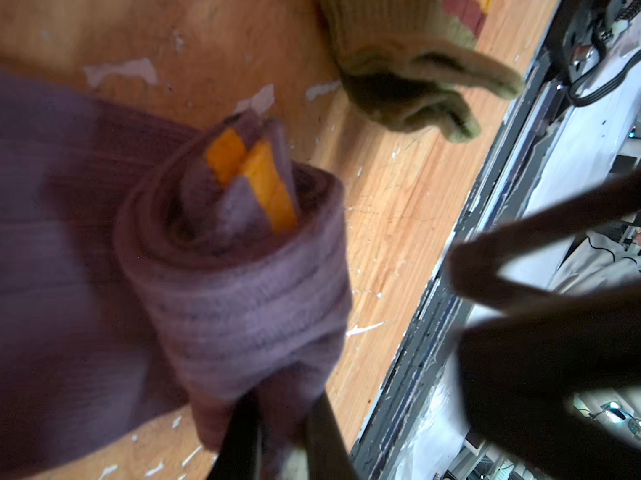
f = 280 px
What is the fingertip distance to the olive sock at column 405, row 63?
95 millimetres
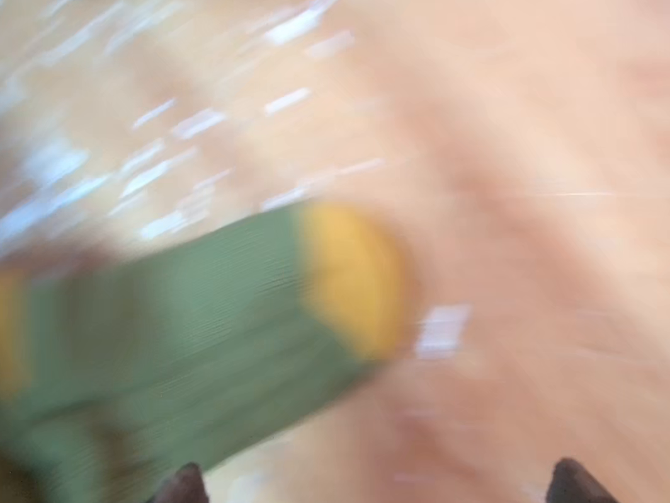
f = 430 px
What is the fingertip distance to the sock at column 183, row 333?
126 millimetres
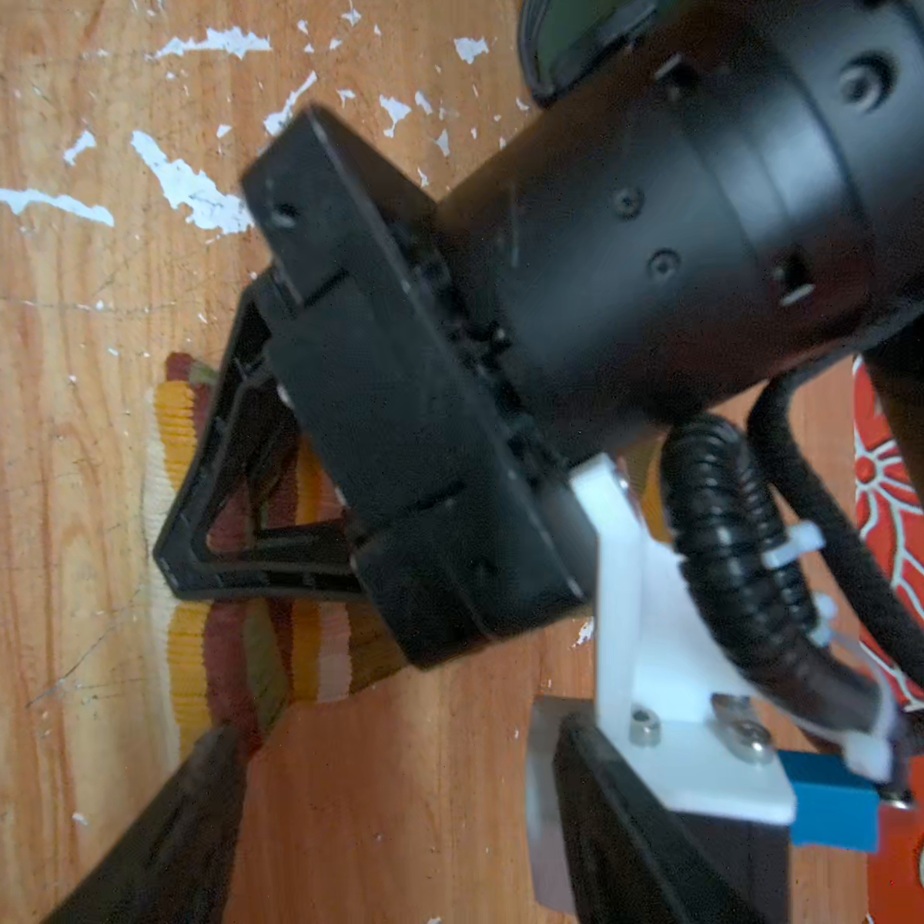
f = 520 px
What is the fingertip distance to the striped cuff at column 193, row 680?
61 millimetres
